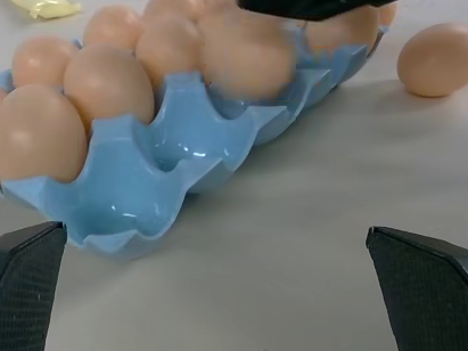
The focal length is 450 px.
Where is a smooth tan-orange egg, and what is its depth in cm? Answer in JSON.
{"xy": [107, 83], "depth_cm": 19.1}
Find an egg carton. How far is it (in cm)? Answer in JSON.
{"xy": [122, 204], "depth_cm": 17.8}
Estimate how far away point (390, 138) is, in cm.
23.5
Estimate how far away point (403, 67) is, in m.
0.24
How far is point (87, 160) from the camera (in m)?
0.18
